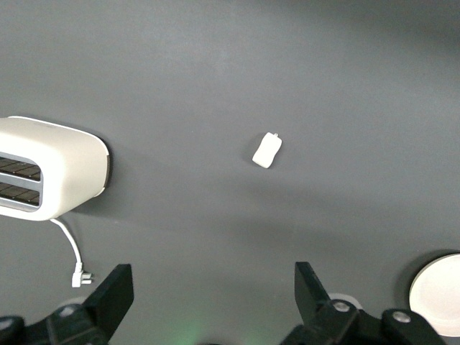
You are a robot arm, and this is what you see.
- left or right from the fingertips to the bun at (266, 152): Right
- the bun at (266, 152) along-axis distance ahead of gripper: 14.5 inches
